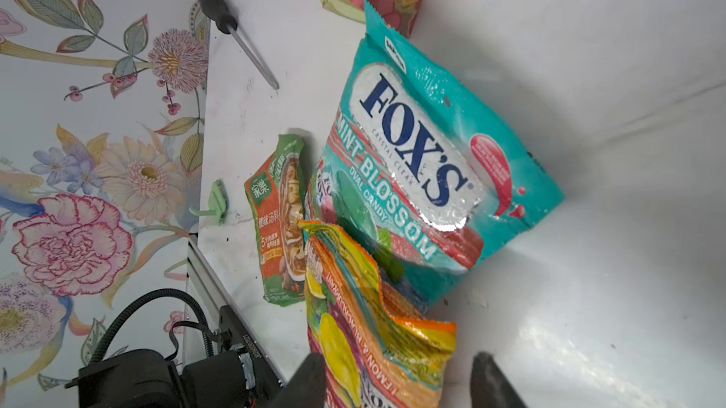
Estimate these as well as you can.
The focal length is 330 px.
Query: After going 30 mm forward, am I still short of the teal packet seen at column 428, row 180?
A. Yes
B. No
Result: A.
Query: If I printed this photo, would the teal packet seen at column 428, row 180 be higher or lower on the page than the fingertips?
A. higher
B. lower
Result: A.
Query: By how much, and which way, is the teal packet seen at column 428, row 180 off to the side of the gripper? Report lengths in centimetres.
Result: right: 1.7 cm
